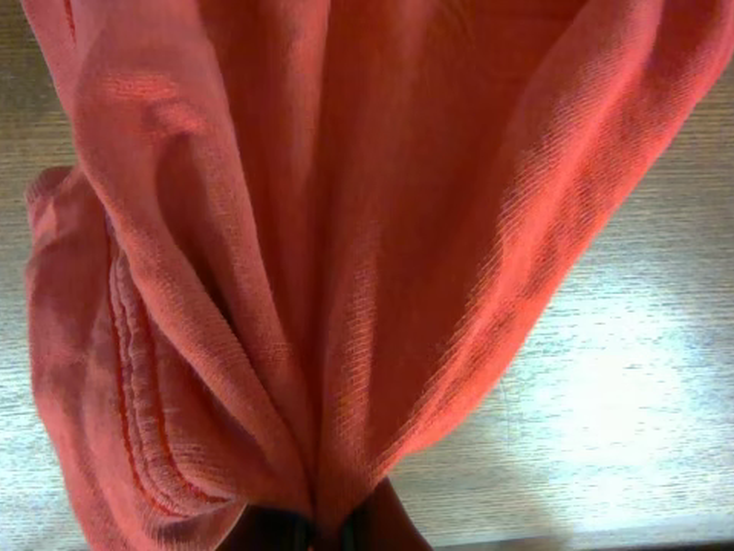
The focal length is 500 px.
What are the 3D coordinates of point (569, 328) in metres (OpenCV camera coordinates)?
(0.099, 0.026, 0.251)

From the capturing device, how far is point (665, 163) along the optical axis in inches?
9.12

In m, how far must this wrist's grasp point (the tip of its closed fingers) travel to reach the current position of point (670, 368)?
0.237

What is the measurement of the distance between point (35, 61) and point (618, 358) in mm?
296

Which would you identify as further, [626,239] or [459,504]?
[459,504]

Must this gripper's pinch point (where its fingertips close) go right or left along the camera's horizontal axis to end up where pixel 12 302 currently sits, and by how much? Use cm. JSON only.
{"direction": "left", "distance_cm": 15.2}

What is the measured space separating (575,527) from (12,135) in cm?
34.6

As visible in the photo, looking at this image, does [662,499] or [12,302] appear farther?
[662,499]

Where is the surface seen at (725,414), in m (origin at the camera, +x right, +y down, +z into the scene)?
(0.192, 0.074, 0.279)

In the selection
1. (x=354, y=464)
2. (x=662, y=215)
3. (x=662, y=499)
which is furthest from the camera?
(x=662, y=499)

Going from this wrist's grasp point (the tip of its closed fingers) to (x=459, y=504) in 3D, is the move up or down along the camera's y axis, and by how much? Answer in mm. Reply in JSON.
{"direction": "down", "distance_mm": 92}

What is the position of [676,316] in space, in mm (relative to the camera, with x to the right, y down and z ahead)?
(153, 20, 256)

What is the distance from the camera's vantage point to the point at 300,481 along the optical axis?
0.071 meters

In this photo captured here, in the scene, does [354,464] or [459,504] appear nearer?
[354,464]

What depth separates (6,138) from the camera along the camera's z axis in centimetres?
19.2

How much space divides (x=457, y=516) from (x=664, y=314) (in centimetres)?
15.1

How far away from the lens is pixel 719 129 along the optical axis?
0.755 ft

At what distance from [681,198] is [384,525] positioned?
237 millimetres

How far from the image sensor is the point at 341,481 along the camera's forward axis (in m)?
0.072

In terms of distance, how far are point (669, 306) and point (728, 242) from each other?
0.040 meters

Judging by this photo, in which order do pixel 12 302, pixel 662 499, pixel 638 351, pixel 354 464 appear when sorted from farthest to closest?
pixel 662 499 > pixel 638 351 > pixel 12 302 > pixel 354 464

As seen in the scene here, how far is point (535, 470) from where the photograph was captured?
0.903 ft

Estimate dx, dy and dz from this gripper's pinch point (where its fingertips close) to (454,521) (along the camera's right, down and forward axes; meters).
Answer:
(0.057, 0.103, 0.184)

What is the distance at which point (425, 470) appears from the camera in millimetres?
266

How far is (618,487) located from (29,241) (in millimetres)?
326

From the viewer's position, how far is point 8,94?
0.187 metres

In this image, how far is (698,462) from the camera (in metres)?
0.287
